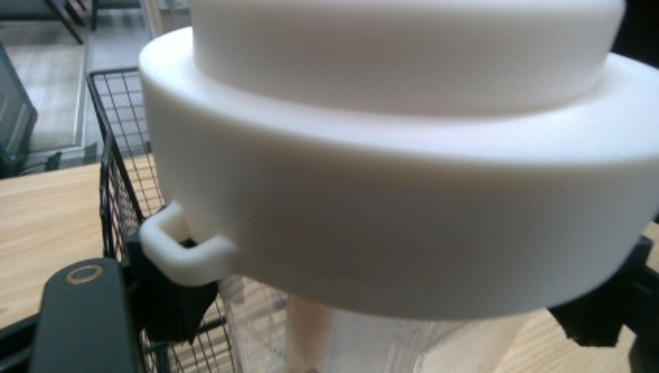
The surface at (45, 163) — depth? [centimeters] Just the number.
143.2
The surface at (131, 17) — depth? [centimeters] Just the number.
314.0
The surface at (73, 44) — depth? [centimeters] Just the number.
258.7
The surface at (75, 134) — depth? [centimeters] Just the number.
163.0
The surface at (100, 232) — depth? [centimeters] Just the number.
33.8
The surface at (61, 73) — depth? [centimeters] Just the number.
215.6
